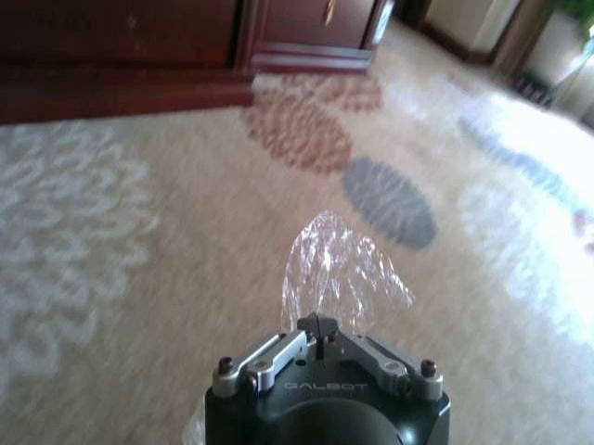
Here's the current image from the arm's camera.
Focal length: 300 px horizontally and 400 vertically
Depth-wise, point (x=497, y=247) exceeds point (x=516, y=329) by 6.6 inches.
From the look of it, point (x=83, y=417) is 11.1 inches from the camera.
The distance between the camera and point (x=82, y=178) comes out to 17.5 inches.
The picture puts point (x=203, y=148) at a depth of 23.2 inches.
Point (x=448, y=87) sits 63.2 inches from the camera.
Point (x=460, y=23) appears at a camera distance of 86.6 inches.
